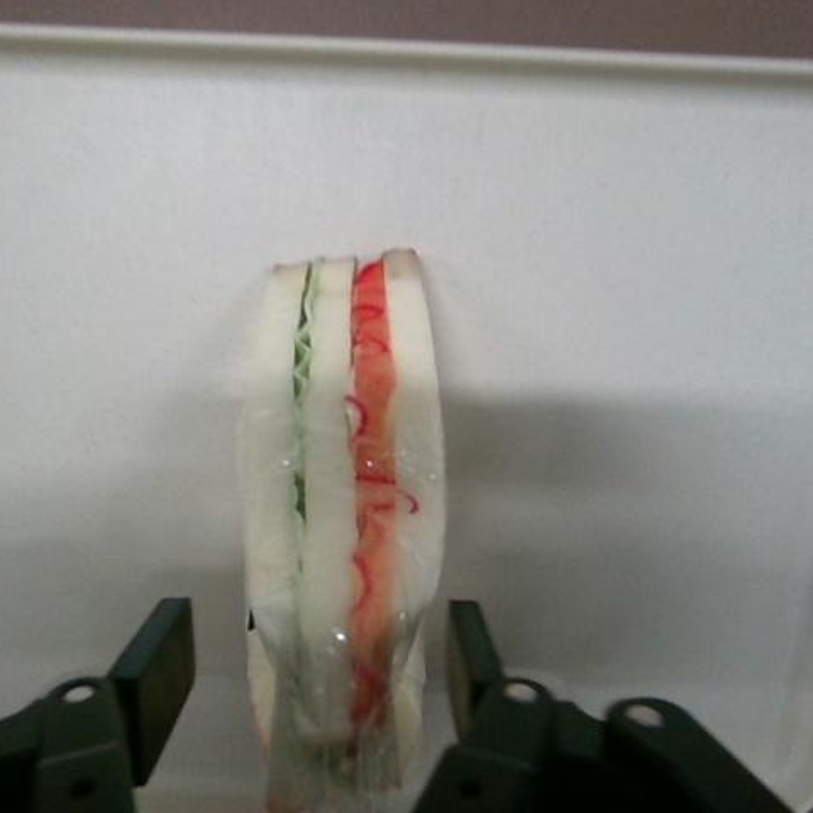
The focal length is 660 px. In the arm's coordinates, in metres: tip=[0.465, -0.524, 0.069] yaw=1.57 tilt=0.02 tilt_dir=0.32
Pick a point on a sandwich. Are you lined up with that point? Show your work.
Sandwich: pixel (346, 542)
Where the gripper would land: (323, 625)
Offset right in the image ≈ 0.006 m
Offset up in the image ≈ 0.027 m
Image right, in the arm's axes = (cos(yaw), sin(yaw)) = (cos(1.57), sin(1.57)) = (0.001, 1.000)
Image up, in the arm's axes = (-sin(yaw), cos(yaw)) = (-1.000, 0.001)
Move = offset right · image right + offset up · image up = 0.006 · (0.001, 1.000) + 0.027 · (-1.000, 0.001) = (-0.027, 0.006) m
Target = tip + move = (0.465, -0.524) + (-0.027, 0.006) = (0.438, -0.518) m
Distance to move = √((-0.027)² + 0.006²) = 0.028 m
Lined up (within 0.02 m)? 0.028 ≥ 0.02, so no
